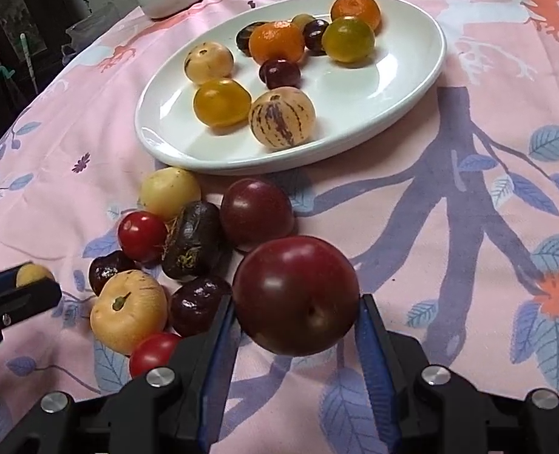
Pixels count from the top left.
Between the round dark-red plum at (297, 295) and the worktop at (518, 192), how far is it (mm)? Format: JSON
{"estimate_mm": 143}
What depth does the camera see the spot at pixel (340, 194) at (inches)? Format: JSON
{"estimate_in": 8.3}
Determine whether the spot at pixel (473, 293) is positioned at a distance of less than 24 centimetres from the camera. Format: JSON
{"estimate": true}
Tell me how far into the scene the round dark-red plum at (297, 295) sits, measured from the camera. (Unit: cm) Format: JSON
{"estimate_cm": 11.0}
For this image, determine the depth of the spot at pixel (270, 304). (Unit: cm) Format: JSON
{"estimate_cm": 11.0}
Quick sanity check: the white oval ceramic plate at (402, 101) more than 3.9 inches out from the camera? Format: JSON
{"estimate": true}
